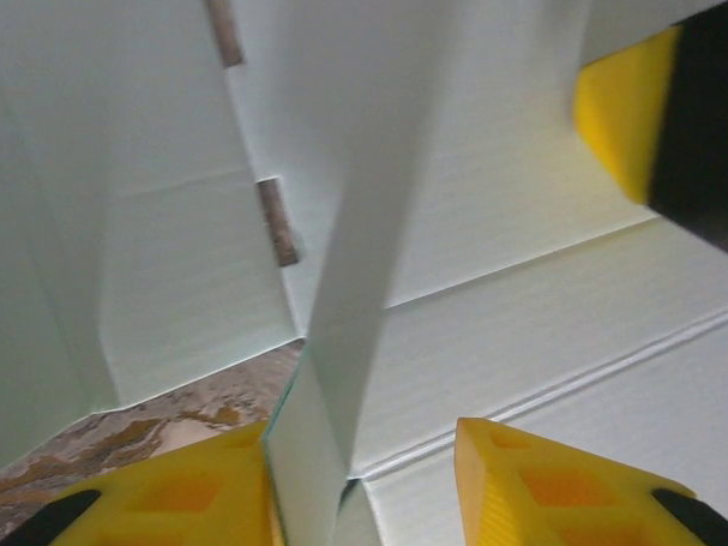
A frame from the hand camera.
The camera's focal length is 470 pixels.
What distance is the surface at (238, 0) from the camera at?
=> Around 10.1 cm
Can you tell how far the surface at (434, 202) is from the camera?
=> Around 12.0 cm
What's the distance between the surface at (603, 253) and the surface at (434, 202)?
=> Around 5.8 cm
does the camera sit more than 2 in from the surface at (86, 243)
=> Yes
